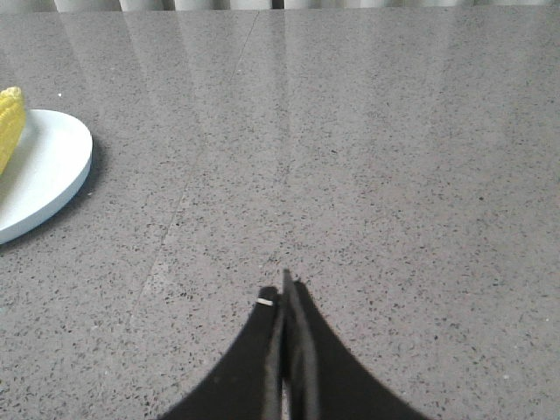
Need to know how much deeper the plate @ (45, 179) is than the point at (38, 343). Answer: Around 110 mm
Say the depth of the point at (356, 278). Answer: Around 283 mm
Find the depth of the point at (143, 372). Answer: Around 244 mm
